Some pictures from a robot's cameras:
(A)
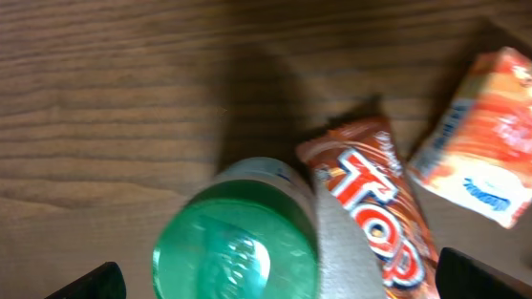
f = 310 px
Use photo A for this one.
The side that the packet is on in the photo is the right.
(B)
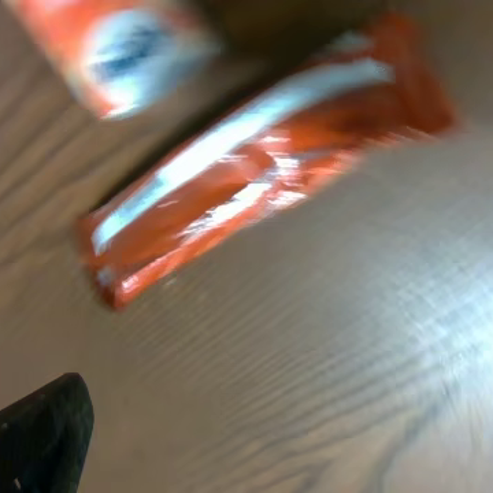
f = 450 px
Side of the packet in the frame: left.
